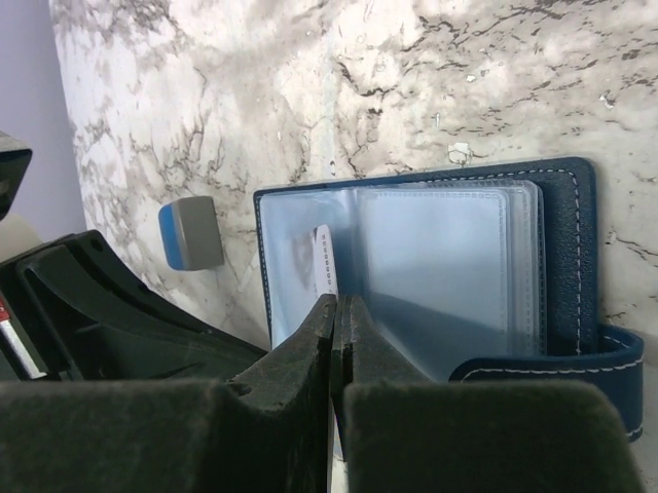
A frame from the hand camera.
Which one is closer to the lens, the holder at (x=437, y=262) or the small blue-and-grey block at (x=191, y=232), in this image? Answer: the holder
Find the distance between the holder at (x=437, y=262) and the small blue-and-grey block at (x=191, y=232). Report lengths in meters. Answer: 0.174 m
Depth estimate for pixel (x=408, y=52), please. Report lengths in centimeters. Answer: 13.9 cm
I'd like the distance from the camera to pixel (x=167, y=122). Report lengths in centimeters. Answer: 31.1 cm
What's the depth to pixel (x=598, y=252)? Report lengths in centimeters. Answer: 10.4 cm
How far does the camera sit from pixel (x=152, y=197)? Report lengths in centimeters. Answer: 36.5 cm
